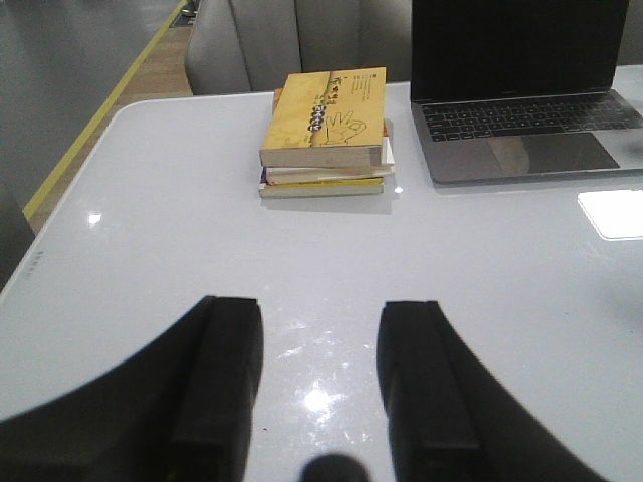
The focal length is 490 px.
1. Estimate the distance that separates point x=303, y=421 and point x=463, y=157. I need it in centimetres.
39.2 centimetres
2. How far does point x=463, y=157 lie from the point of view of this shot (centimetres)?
63.0 centimetres
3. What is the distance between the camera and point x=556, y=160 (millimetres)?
610 millimetres
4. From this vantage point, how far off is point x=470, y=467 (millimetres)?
70 millimetres
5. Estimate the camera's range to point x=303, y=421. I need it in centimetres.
38.4 centimetres
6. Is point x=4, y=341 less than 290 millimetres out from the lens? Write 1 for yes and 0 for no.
0
